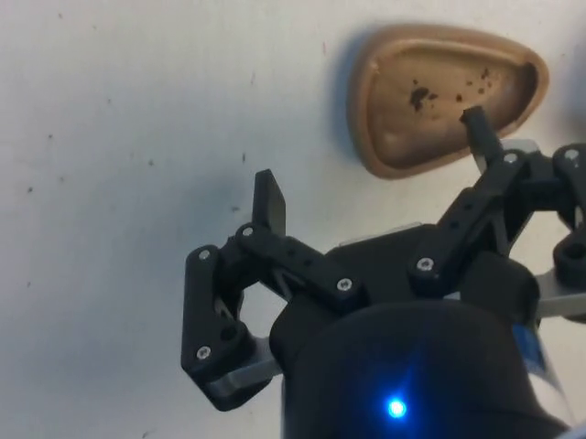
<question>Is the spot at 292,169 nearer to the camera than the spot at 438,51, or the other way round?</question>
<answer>spot at 438,51</answer>
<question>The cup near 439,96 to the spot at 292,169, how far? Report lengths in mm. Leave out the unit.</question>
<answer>85</answer>
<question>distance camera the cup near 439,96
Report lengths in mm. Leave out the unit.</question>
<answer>277</answer>
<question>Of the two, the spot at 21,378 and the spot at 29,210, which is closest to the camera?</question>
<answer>spot at 29,210</answer>
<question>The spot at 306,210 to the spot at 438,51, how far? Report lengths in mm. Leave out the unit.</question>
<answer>111</answer>
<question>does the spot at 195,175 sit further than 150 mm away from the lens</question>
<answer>yep</answer>
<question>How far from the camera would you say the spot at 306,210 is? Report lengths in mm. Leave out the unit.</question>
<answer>321</answer>
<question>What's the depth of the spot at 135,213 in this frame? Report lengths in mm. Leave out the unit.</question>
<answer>314</answer>
